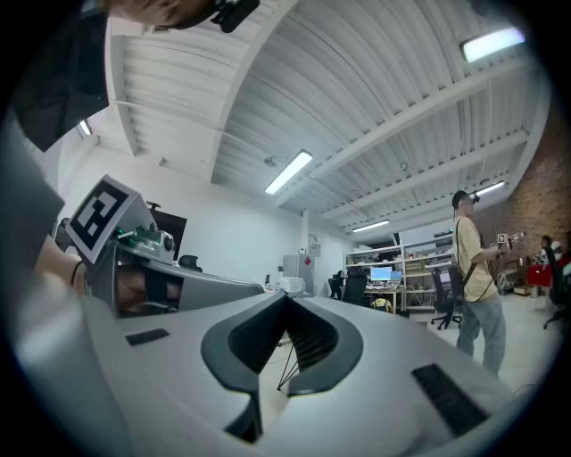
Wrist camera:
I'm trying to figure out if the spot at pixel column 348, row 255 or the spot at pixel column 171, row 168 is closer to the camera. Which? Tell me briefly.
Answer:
The spot at pixel column 171, row 168, it seems.
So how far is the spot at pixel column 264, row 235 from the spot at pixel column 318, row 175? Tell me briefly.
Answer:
approx 1.78 metres
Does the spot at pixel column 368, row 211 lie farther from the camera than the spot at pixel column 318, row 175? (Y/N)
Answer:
Y.
